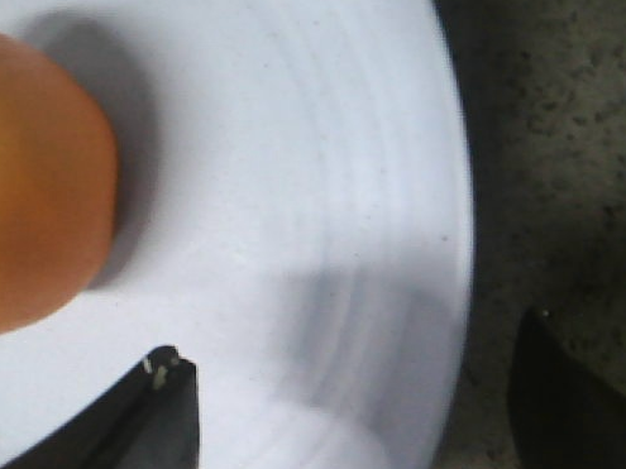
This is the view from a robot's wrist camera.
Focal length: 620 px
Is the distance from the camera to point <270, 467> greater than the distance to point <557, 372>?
yes
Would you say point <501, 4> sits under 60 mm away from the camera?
no
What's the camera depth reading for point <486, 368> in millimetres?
141 mm
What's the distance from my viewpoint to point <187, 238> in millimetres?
170 mm
